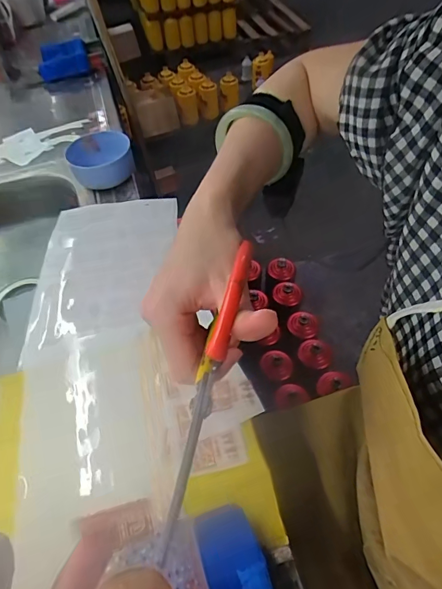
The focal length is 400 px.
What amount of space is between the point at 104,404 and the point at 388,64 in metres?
0.400

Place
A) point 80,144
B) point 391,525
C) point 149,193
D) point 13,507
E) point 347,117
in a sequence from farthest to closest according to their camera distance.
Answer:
point 149,193
point 80,144
point 13,507
point 347,117
point 391,525

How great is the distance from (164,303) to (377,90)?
0.210 m

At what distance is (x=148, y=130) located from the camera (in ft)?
3.220

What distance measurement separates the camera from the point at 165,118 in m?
0.990

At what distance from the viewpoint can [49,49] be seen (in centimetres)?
104.4

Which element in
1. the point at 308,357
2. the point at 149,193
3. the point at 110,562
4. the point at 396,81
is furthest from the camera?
the point at 149,193

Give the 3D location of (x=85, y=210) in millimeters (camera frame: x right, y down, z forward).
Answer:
(-221, -136, 649)

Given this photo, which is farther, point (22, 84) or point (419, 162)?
point (22, 84)

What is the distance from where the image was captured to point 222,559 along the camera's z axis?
0.300m

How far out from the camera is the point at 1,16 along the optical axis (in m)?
1.177

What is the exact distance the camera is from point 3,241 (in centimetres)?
74.3

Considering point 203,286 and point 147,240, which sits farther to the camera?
point 147,240

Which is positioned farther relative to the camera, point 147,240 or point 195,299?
point 147,240

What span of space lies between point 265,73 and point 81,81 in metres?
1.733

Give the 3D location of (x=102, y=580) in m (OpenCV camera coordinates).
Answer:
(-0.045, 0.109, 0.152)

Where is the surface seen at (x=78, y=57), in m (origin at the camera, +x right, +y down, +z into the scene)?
(-0.360, -0.598, 1.008)

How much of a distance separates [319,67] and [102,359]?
1.282 ft

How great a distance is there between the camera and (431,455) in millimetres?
193

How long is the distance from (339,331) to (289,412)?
747mm

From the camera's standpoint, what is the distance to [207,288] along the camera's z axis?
0.260 m

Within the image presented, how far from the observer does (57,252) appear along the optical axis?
0.596m

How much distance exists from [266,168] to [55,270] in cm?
36.6
